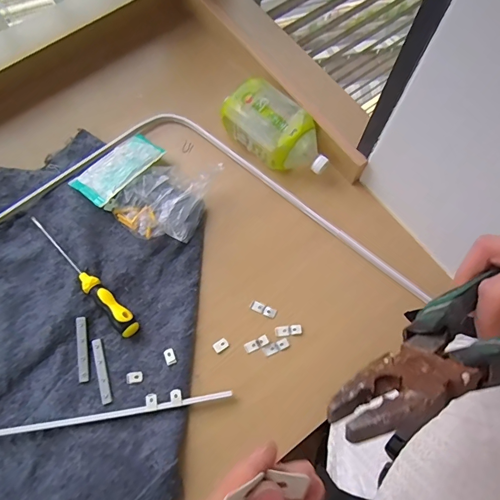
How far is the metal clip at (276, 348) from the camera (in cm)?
59.6
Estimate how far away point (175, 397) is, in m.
0.561
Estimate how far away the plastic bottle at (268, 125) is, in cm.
67.2
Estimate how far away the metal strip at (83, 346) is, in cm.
58.8
